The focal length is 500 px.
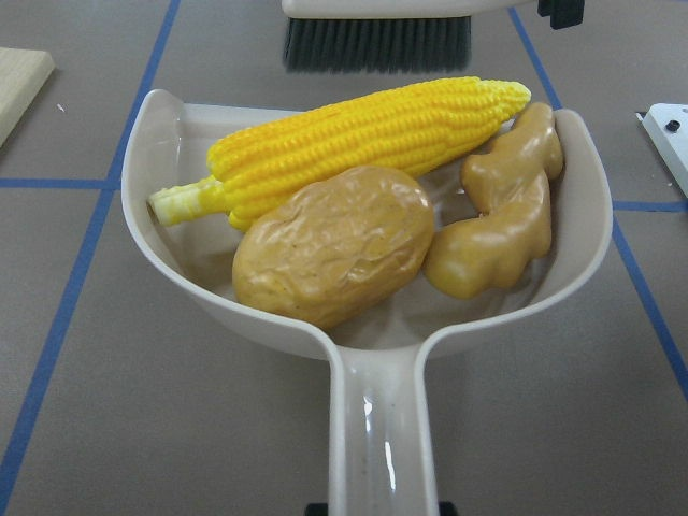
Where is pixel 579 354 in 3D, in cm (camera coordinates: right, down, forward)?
(16.1, 6.4, 34.2)

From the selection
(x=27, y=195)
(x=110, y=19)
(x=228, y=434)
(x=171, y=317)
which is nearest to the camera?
(x=228, y=434)

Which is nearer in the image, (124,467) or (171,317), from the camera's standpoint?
(124,467)

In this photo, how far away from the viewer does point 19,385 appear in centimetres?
29.6

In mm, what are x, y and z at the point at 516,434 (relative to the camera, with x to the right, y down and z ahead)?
(104, 105, 302)

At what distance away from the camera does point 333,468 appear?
0.463ft

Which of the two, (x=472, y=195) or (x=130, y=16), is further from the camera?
(x=130, y=16)

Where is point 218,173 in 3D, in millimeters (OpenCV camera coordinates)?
(-56, -39, 224)

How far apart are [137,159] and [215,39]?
390 millimetres

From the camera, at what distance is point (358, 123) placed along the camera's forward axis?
0.763ft

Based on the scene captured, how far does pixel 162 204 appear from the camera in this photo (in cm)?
22.4

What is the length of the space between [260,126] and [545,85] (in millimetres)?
431

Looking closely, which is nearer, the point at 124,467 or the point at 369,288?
the point at 369,288

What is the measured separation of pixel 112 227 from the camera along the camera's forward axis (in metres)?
0.380

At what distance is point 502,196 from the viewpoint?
0.231 metres

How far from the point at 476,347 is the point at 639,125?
1.137 ft

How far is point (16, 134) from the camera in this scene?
0.432 metres

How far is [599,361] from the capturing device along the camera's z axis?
0.340 meters

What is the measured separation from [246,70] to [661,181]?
422 millimetres

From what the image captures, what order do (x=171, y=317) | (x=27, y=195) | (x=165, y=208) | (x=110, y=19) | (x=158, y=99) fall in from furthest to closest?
(x=110, y=19) → (x=27, y=195) → (x=171, y=317) → (x=158, y=99) → (x=165, y=208)

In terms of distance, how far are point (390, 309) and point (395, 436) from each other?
8.9cm

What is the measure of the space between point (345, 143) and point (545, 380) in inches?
8.28

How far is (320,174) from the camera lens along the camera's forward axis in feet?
0.744
